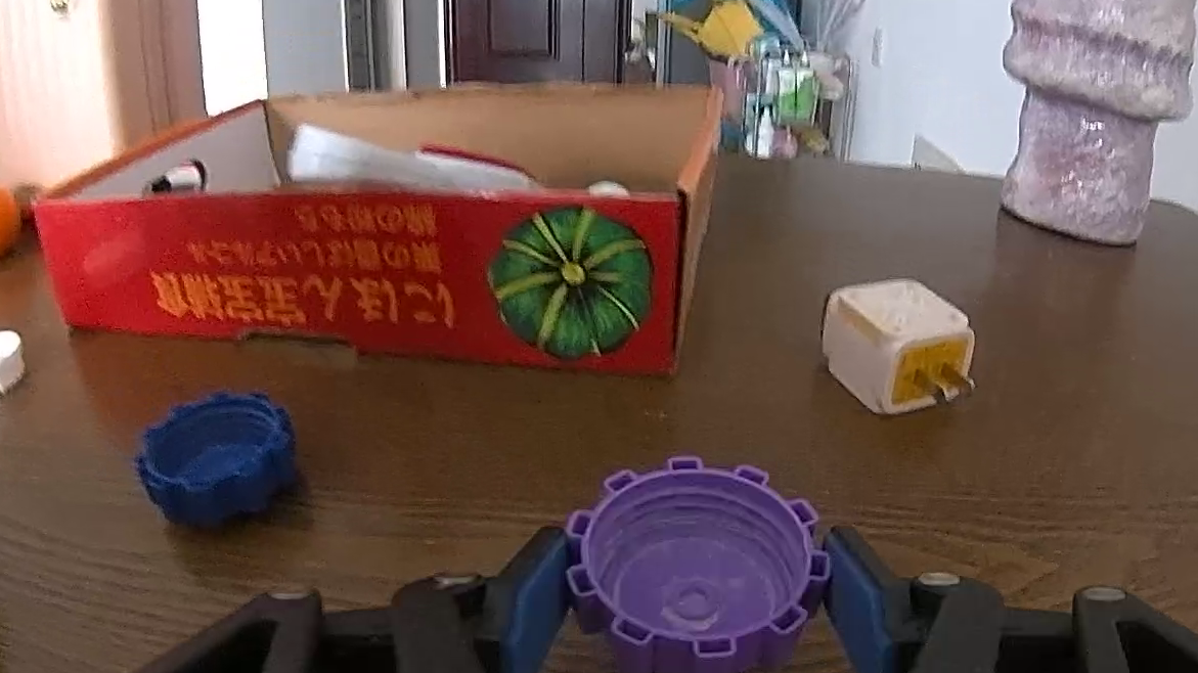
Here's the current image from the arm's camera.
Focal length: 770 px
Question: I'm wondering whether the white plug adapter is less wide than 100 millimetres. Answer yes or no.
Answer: Yes

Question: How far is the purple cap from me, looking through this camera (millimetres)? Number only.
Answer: 137

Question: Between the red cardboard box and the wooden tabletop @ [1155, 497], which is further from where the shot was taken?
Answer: red cardboard box

